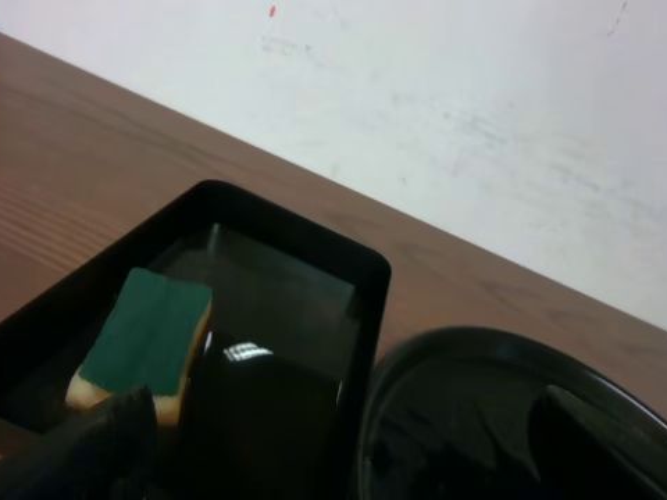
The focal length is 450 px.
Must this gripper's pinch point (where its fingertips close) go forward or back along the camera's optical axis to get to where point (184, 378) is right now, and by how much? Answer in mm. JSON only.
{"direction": "forward", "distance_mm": 160}

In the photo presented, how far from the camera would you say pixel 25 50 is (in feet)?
1.942

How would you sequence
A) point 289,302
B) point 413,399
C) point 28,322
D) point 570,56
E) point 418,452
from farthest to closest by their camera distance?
point 570,56 → point 289,302 → point 413,399 → point 418,452 → point 28,322

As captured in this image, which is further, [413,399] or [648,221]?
[648,221]

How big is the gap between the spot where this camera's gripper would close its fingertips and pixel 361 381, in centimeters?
21.8

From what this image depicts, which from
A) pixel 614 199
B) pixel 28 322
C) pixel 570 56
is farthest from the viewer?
pixel 614 199

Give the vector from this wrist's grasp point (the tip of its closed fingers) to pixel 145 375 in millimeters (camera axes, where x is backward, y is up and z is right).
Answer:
(-150, -34, -103)

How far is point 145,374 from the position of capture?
24.6cm

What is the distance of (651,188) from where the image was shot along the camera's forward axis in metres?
0.553

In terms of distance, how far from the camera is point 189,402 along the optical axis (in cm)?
26.7

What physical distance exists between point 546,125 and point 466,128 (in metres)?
0.095

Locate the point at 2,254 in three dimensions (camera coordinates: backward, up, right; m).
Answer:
(-0.306, -0.003, -0.223)

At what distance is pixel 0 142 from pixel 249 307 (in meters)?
0.281

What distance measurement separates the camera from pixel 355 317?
1.274 feet

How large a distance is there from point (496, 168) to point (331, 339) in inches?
13.86

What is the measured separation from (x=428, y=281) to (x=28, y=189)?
38.2 centimetres

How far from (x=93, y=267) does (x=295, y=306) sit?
0.152 metres

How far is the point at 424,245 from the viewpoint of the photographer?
560 millimetres

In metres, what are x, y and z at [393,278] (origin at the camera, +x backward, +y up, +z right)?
(-0.470, -0.030, 0.063)

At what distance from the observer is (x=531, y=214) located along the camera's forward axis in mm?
598

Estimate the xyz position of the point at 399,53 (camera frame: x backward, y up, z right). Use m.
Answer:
(-0.532, 0.233, 0.078)

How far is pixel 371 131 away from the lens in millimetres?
582

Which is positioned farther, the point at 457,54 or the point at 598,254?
the point at 598,254

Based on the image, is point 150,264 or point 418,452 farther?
point 150,264

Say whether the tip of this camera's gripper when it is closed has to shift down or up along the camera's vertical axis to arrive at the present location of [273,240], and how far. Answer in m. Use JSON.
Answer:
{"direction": "up", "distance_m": 0.042}

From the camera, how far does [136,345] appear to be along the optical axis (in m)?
0.258

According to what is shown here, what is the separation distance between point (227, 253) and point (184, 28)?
33.7 cm
